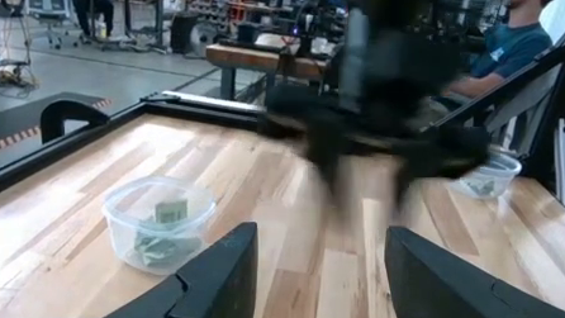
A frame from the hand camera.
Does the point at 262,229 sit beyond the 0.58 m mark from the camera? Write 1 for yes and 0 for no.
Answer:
0
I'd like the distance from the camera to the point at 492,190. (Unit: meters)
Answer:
The depth is 0.607 m.
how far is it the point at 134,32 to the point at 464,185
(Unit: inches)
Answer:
Around 187.5 in, point to point.
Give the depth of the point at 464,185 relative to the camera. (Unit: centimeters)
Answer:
That's 63.0 cm.
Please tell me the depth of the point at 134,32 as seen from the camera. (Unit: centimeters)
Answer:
Somewhere near 471.9 cm.
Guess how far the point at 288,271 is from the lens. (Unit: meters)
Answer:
Close to 0.388 m.
